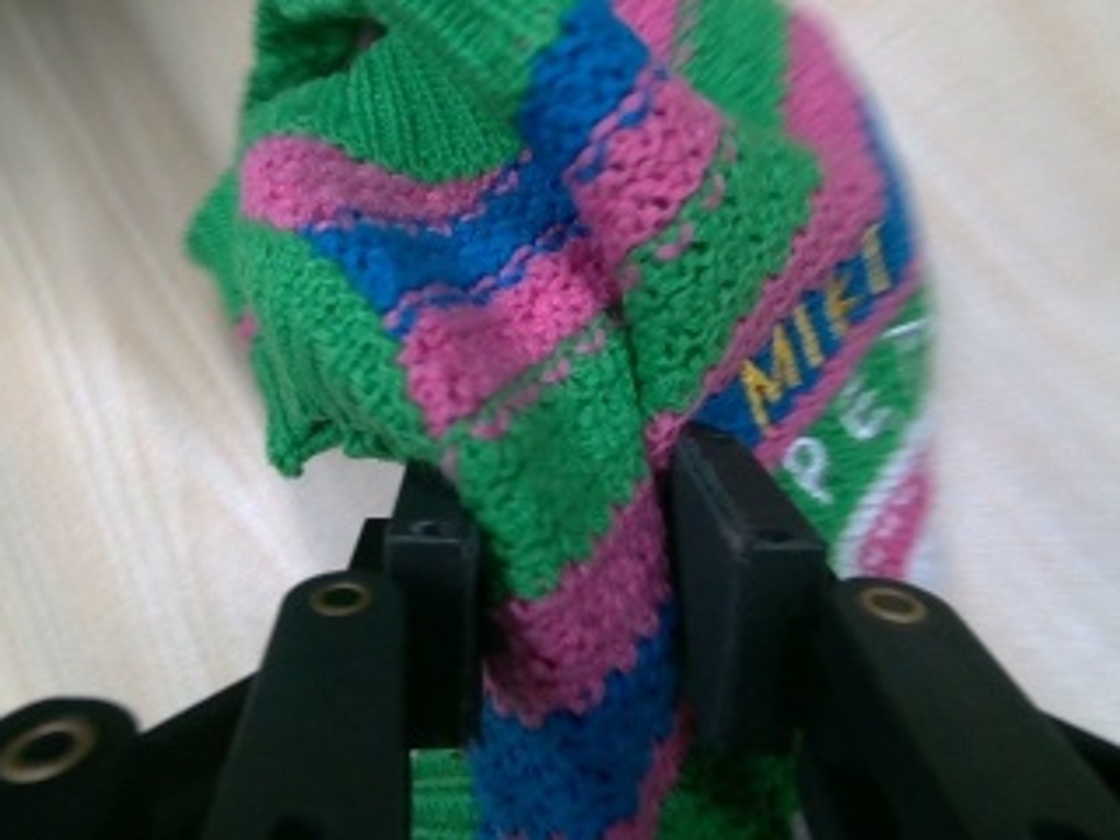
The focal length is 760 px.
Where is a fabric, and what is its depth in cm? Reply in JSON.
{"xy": [551, 239], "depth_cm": 8.9}
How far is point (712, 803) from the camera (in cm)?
8.7
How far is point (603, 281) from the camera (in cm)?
8.9
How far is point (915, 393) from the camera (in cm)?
12.2
